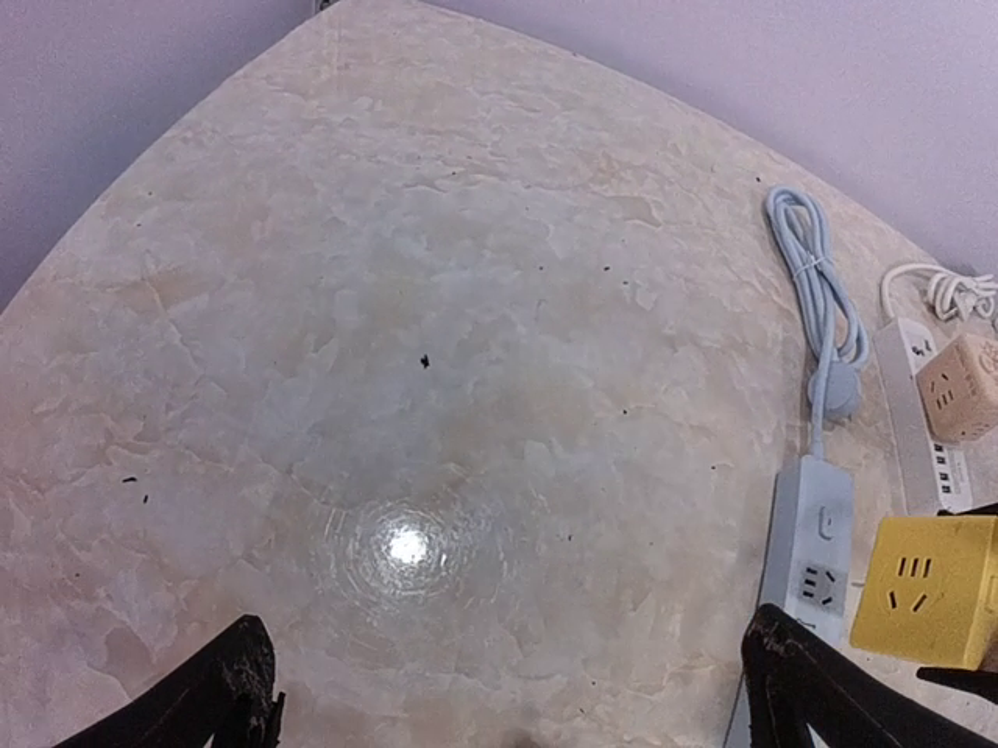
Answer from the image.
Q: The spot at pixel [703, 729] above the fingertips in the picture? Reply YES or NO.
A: NO.
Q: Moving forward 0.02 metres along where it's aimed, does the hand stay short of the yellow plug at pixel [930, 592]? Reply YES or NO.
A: YES.
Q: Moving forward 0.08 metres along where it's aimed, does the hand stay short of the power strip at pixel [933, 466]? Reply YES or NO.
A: YES.
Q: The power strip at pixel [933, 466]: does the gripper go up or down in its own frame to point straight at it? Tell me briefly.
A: Go down.
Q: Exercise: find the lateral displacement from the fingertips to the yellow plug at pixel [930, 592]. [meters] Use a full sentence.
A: For the fingers to line up with the yellow plug at pixel [930, 592], the hand should shift 0.168 metres to the right.
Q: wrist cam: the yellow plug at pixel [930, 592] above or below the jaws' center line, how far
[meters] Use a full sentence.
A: The up/down offset of the yellow plug at pixel [930, 592] from the tool axis, in the gripper's frame, is 0.060 metres down.
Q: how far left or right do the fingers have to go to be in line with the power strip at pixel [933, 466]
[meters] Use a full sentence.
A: The left/right gap between the gripper fingers and the power strip at pixel [933, 466] measures 0.297 metres to the right.
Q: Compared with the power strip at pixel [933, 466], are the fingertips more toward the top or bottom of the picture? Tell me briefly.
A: The fingertips are closer to the bottom edge than the power strip at pixel [933, 466].
